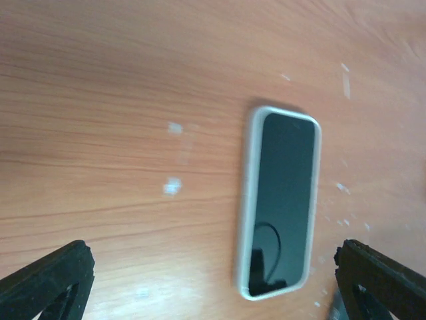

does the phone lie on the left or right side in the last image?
right

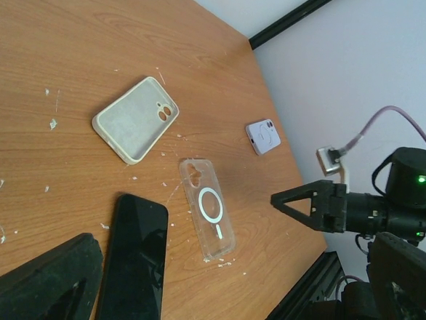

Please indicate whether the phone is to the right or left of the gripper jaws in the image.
left

